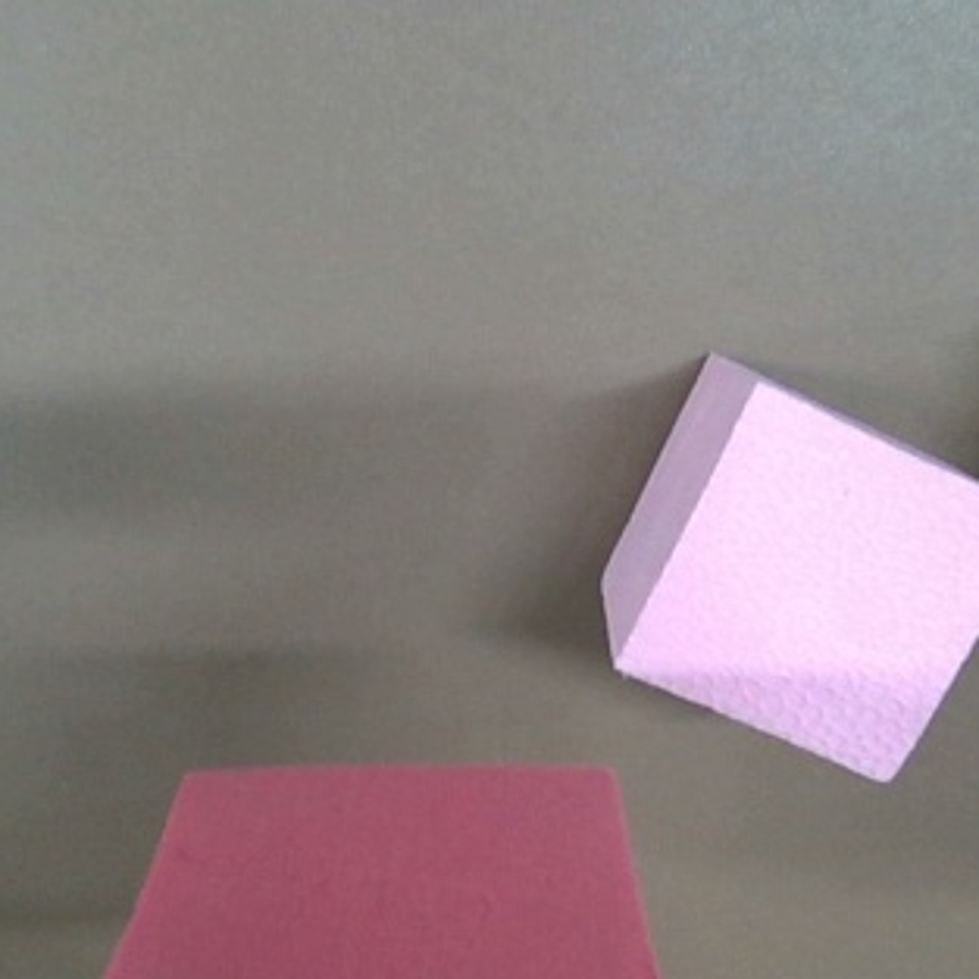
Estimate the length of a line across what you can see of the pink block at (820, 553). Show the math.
Actual size ~ 5.9 cm
Edges: (740, 721), (877, 437)
Size in pixels = sqrt((877 - 740)**2 + (721 - 437)**2) = 315 px
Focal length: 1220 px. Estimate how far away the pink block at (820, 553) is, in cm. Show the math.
Depth = focal length * actual size / size in pixels = 1220 * 5.9 / 315 = 22.9 cm
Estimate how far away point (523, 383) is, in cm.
27.9
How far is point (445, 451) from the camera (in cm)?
28.4
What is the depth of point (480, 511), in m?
0.288
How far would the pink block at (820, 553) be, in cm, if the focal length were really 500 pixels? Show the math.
Depth = focal length * actual size / size in pixels = 500 * 5.9 / 315 = 9.4 cm
